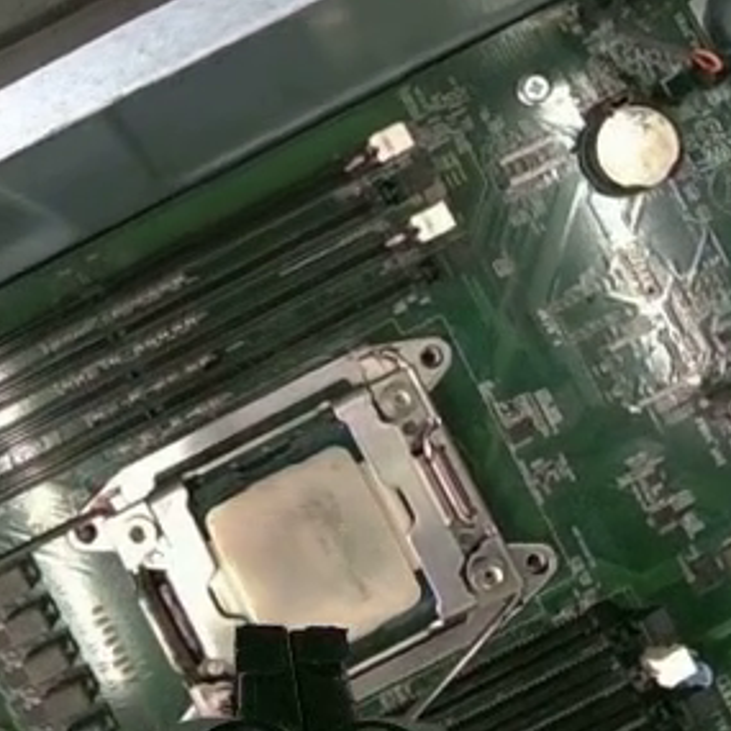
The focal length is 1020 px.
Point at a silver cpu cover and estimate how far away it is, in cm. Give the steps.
Location: (324, 501)
Edge pixels: (154, 628), (466, 470)
Span in the image = √((466 - 154)² + (628 - 470)²) = 350 px
Actual span ≈ 8.3 cm
Depth = focal length × actual span / span in the image = 1020 × 8.3 / 350 = 24.2 cm
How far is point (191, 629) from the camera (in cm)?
24.2
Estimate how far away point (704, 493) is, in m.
0.24
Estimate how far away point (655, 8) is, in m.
0.25
